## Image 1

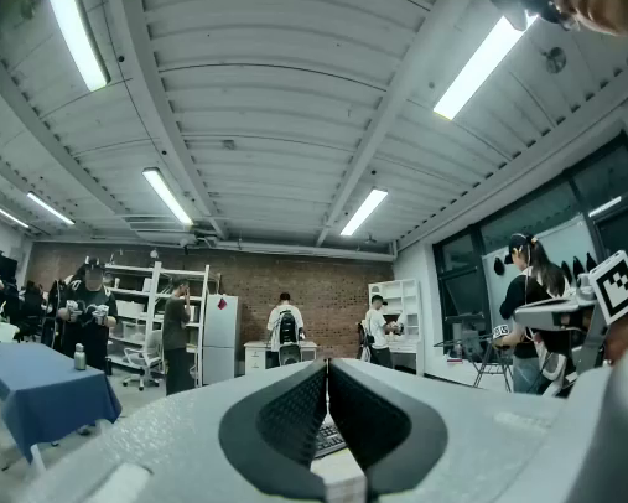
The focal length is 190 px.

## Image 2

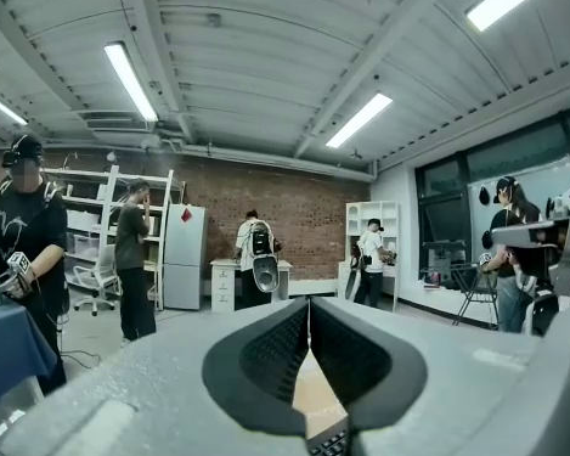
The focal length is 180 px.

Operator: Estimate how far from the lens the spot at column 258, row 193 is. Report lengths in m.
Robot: 3.38
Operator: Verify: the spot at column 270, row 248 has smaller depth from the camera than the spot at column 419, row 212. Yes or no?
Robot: Yes
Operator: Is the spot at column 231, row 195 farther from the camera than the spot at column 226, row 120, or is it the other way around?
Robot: spot at column 231, row 195
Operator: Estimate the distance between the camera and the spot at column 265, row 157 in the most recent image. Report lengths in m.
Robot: 3.00
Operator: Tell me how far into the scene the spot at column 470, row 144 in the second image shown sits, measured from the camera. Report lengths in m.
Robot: 1.77
